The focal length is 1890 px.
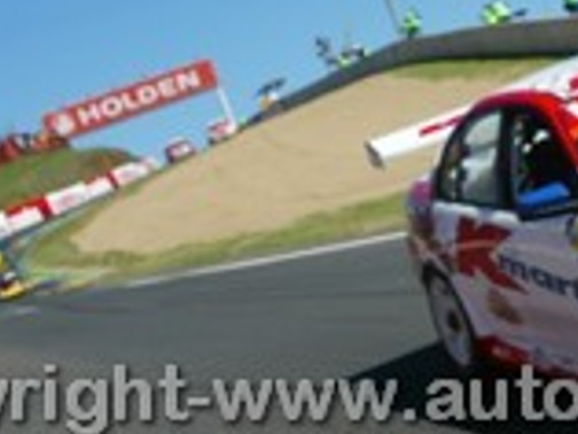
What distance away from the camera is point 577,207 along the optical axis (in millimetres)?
7404

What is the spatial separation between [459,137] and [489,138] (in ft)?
1.37

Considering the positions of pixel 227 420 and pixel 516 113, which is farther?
pixel 227 420

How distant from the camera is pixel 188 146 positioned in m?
78.5

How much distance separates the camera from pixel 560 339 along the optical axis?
7.99 metres

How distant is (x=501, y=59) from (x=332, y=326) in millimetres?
33326

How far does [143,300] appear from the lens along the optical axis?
20.5 metres

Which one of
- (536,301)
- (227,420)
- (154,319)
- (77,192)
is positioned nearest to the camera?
(536,301)

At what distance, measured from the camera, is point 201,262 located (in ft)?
82.3

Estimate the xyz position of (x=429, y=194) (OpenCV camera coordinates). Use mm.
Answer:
(692, -111, 9303)

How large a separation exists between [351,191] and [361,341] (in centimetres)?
1906

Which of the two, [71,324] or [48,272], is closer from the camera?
[71,324]

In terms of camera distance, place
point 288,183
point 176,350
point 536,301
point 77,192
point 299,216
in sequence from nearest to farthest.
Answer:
point 536,301, point 176,350, point 299,216, point 288,183, point 77,192

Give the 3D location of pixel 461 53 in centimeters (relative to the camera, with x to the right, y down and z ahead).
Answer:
(456, -433, 4983)

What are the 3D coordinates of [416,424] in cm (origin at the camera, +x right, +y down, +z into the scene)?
(60, 98, 890)

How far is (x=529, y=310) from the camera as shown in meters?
8.21

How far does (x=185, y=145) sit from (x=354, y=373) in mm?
68714

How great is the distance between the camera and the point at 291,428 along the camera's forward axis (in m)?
9.77

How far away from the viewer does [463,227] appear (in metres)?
8.71

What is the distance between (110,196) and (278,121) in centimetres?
619

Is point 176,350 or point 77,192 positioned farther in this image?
point 77,192

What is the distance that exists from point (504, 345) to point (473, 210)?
2.14 ft

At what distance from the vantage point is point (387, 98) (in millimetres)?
47807
